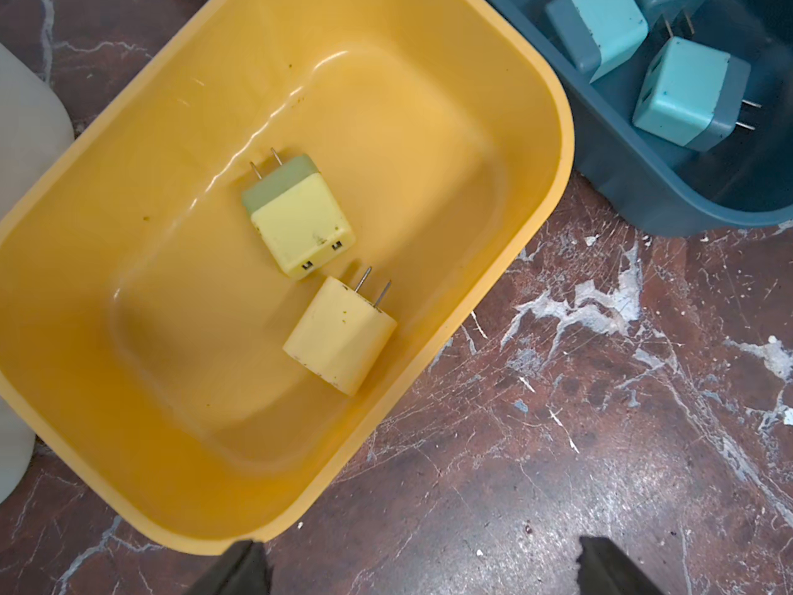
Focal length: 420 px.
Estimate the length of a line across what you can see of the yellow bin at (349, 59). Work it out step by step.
Actual size ~ 24.4 cm
Opposite edges: (65, 459), (489, 6)
Size in pixels = sqrt((489 - 65)**2 + (459 - 6)**2) = 620 px
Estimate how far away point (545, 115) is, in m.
0.191
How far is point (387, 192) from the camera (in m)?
0.239
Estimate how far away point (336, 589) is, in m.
0.226
